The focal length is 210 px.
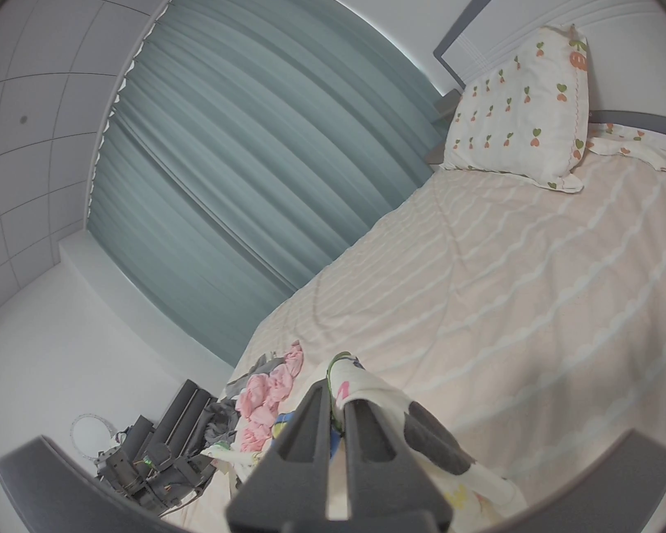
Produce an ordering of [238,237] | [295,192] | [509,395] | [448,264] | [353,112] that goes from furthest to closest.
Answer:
[238,237] > [295,192] > [353,112] > [448,264] > [509,395]

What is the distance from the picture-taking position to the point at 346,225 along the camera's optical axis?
1.420 metres

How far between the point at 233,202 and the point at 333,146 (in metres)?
0.812

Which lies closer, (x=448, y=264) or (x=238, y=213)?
(x=448, y=264)

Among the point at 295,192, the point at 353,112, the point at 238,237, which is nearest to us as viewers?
the point at 353,112

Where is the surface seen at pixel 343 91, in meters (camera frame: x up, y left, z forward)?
(1.046, -0.066, 1.051)

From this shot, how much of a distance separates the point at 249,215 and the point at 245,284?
0.629 metres

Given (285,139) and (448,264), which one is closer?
(448,264)

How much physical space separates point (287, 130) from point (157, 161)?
1.151 m

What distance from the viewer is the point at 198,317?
2097 mm

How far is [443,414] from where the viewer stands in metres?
0.223

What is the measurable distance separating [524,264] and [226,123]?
1658 mm

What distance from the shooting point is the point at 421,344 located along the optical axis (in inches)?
13.69

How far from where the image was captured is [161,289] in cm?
197.4

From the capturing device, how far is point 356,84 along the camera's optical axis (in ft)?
3.409

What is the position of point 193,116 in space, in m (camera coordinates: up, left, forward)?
(1.068, 0.991, 1.147)

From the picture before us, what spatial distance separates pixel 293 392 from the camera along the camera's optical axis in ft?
1.784

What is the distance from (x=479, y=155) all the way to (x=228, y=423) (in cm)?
128.2

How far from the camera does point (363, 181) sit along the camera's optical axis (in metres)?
1.277

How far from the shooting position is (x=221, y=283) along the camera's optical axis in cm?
180.0

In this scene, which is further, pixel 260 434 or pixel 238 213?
pixel 238 213

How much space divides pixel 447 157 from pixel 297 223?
39.68 inches

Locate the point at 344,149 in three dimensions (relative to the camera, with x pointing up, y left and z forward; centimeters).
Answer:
(71.0, -7.4, 120.0)
